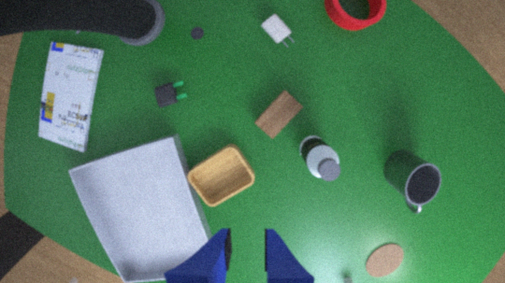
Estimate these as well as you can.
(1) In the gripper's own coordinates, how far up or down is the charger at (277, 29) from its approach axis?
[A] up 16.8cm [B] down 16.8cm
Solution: A
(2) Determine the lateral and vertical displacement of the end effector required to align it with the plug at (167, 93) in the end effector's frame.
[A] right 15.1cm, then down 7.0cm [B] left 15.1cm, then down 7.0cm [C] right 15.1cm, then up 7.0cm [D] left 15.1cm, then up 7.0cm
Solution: D
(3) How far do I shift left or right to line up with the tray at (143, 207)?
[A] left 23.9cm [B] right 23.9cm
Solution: A
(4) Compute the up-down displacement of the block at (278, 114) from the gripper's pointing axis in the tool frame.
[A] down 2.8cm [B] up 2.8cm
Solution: B
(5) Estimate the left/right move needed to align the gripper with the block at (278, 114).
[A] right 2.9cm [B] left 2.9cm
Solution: A
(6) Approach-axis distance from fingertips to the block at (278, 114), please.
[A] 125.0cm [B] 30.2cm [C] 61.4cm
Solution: B
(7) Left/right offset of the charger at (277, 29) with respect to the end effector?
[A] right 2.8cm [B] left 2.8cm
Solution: A
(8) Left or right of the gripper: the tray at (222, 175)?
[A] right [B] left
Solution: B
